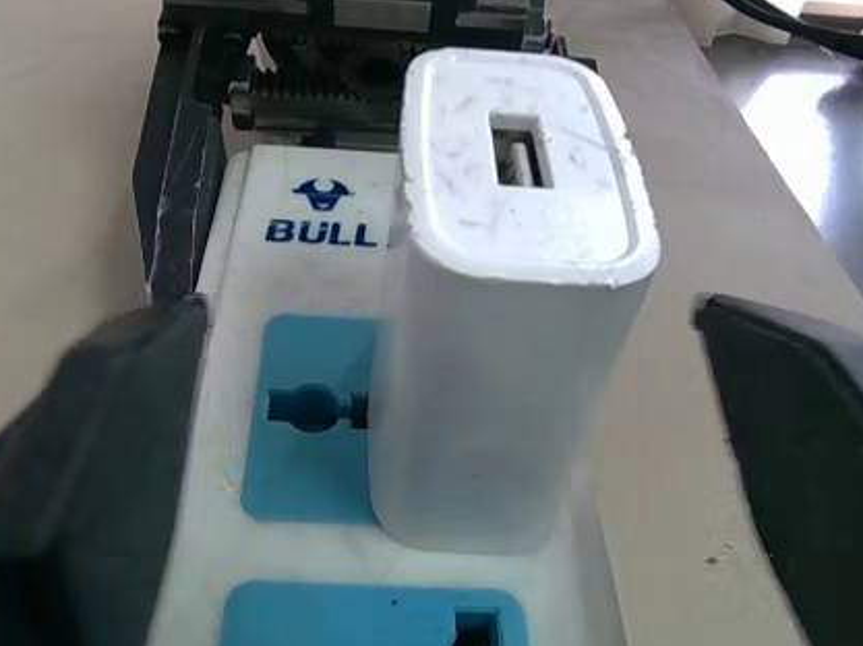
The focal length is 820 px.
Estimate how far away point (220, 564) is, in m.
0.098
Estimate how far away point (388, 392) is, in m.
0.090
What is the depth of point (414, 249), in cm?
7.4
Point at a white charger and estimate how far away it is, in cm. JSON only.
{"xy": [522, 257], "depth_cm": 7.3}
